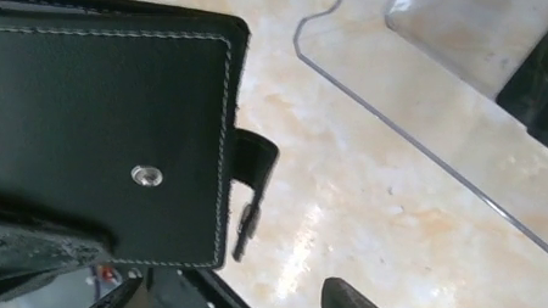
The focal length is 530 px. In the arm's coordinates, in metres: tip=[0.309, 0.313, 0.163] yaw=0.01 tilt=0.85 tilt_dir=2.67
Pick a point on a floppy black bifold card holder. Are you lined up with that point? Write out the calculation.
Floppy black bifold card holder: pixel (99, 76)
Spot straight below the gripper: (467, 148)
Offset right in the image ≈ -0.035 m
Offset up in the image ≈ 0.055 m
Image right, in the arm's axes = (cos(yaw), sin(yaw)) = (cos(0.01), sin(0.01)) = (1.000, 0.010)
Image up, in the arm's axes = (-sin(yaw), cos(yaw)) = (-0.010, 1.000)
Move = offset right × image right + offset up × image up = -0.035 × (1.000, 0.010) + 0.055 × (-0.010, 1.000) = (-0.036, 0.055) m
Goal = tip + move = (0.309, 0.313) + (-0.036, 0.055) = (0.273, 0.368) m
Length of the move = √((-0.036)² + 0.055²) = 0.066 m
Lined up (within 0.02 m)? 0.066 ≥ 0.02, so no
